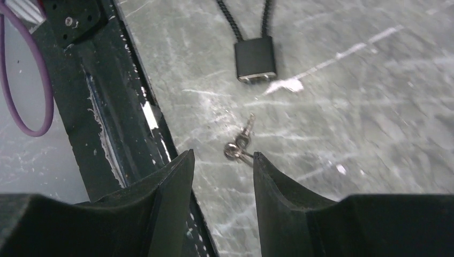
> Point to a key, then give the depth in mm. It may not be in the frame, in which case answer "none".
(239,144), 214 mm
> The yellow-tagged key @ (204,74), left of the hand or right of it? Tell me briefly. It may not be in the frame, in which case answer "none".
none
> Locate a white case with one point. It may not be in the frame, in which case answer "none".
none
